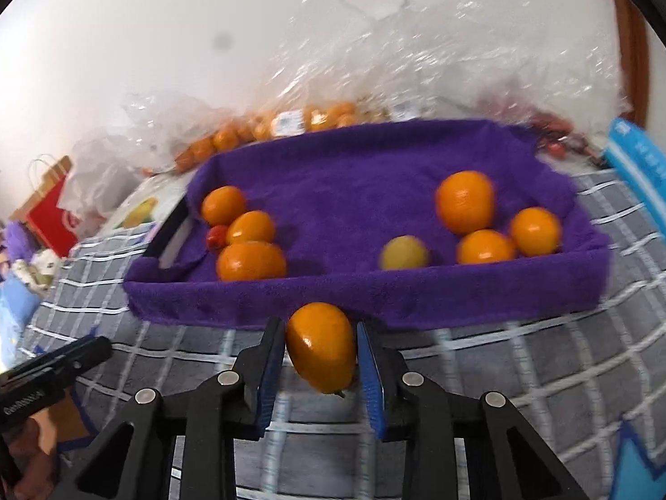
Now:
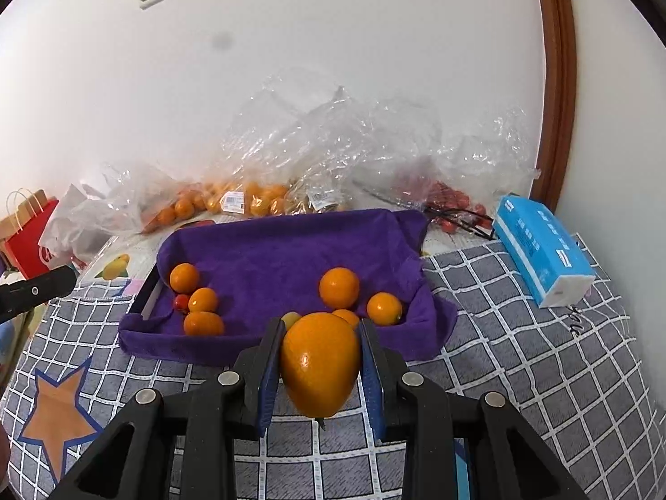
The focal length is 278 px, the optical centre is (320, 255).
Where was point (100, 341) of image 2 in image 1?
[110, 305]
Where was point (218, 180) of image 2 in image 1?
[267, 103]
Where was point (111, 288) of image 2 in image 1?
[131, 237]
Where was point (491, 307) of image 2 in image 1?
[634, 244]
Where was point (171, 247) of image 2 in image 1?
[207, 173]
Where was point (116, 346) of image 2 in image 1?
[125, 310]
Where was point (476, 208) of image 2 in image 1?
[579, 134]
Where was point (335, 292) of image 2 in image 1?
[467, 204]
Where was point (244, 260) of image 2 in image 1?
[311, 181]
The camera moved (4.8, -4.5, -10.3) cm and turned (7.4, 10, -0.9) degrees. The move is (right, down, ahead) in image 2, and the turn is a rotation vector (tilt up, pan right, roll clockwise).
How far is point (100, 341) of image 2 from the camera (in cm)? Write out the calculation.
Same point in image 1: (110, 305)
Lens distortion: too large to triangulate
Depth by eye ≈ 27.0 cm
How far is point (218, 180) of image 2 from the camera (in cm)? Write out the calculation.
Same point in image 1: (267, 103)
Lens distortion: too large to triangulate
Depth by eye ≈ 48.0 cm
